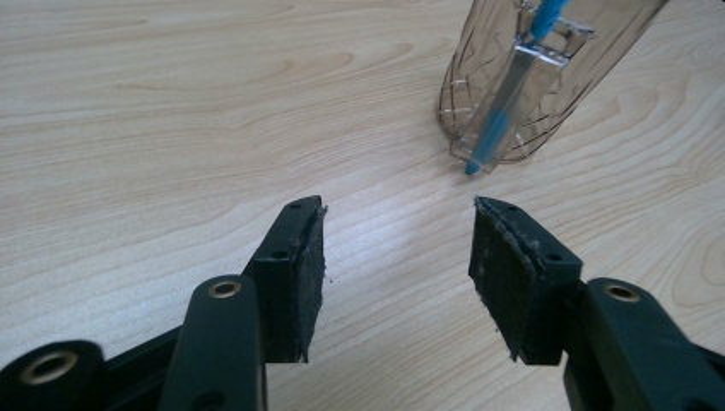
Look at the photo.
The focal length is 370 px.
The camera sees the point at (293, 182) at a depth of 18.5 cm.
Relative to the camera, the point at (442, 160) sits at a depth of 21.3 cm.
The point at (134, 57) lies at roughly 21.2 cm from the camera.
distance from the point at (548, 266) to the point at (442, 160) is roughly 14.8 cm
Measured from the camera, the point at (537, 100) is 14.6 cm away.
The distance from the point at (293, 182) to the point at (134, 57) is 12.5 cm.
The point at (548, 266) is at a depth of 7.0 cm.
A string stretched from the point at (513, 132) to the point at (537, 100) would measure 2.1 cm.
